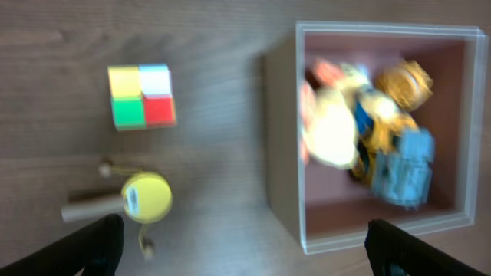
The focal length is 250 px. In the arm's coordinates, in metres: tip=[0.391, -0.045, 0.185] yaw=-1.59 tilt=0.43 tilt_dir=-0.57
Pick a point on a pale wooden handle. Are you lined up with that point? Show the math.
Pale wooden handle: at (101, 206)
Spot straight below the gripper: (206, 152)
Gap right in the image ≈ -0.106 m
Gap up in the image ≈ -0.051 m
Image right, in the arm's axes = (cos(yaw), sin(yaw)) = (cos(-1.59), sin(-1.59)) = (-0.019, -1.000)
Image up, in the arm's axes = (-sin(yaw), cos(yaw)) = (1.000, -0.019)
Move = gap right · image right + gap up · image up = -0.106 · (-0.019, -1.000) + (-0.051) · (1.000, -0.019) = (-0.049, 0.107) m
Target = tip + move = (0.391, -0.045) + (-0.049, 0.107) = (0.342, 0.062) m
Distance to move = √((-0.049)² + 0.107²) = 0.118 m
Lined up (within 0.02 m)? 0.118 ≥ 0.02, so no
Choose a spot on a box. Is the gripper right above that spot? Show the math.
Box: at (324, 207)
Spot straight below the gripper: (206, 152)
Gap right in the image ≈ 0.145 m
Gap up in the image ≈ -0.071 m
Image right, in the arm's axes = (cos(yaw), sin(yaw)) = (cos(-1.59), sin(-1.59)) = (-0.019, -1.000)
Image up, in the arm's axes = (-sin(yaw), cos(yaw)) = (1.000, -0.019)
Move = gap right · image right + gap up · image up = 0.145 · (-0.019, -1.000) + (-0.071) · (1.000, -0.019) = (-0.074, -0.144) m
Target = tip + move = (0.391, -0.045) + (-0.074, -0.144) = (0.317, -0.189) m
Distance to move = √((-0.074)² + (-0.144)²) = 0.162 m
Lined up (within 0.02 m)? 0.162 ≥ 0.02, so no
